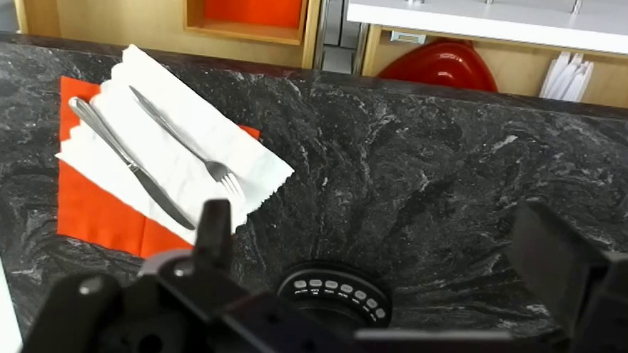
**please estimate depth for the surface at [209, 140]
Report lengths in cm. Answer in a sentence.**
From where the picture was taken, the surface at [209, 140] is about 63.4 cm away.

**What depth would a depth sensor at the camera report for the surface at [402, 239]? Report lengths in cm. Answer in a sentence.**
The picture puts the surface at [402, 239] at a depth of 69.2 cm.

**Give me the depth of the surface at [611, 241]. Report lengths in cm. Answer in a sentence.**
In this image, the depth of the surface at [611, 241] is roughly 67.3 cm.

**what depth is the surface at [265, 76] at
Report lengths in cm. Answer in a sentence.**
Relative to the camera, the surface at [265, 76] sits at a depth of 58.7 cm.

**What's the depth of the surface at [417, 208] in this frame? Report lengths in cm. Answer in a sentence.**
Relative to the camera, the surface at [417, 208] sits at a depth of 66.5 cm.

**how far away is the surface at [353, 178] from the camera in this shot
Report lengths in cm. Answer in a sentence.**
Judging by eye, the surface at [353, 178] is 64.8 cm from the camera.

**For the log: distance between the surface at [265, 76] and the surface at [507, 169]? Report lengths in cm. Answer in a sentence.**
A string stretched from the surface at [265, 76] to the surface at [507, 169] would measure 30.1 cm.

